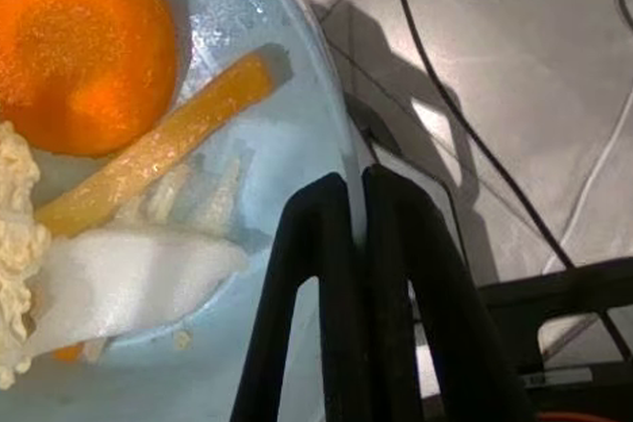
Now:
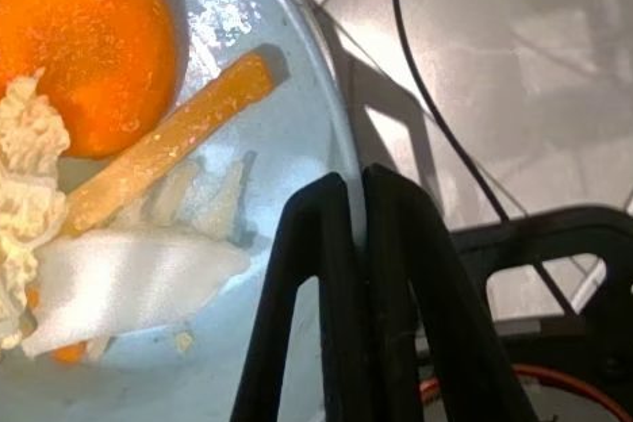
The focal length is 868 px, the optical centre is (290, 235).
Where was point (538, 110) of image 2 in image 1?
[503, 107]
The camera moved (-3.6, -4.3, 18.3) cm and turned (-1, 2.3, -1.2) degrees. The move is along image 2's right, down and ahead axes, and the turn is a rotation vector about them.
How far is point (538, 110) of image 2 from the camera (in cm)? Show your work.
In image 1: (503, 107)
Lens distortion: small
Corrected for the turn = (503, 107) rotated by (1, -2.3, 1.2) degrees = (470, 97)
Shift in x = 470 − 538 = -68 px
Pixels from centre = 470 − 290 = 180 px
Depth = (focal length × move right − pixels from centre × move ahead) ÷ shift = (868 × (-3.6) − 180 × 18.3) ÷ (-68) = (-3124.8 − 3294) ÷ (-68) = -6418.8 ÷ (-68) = 94.4 cm
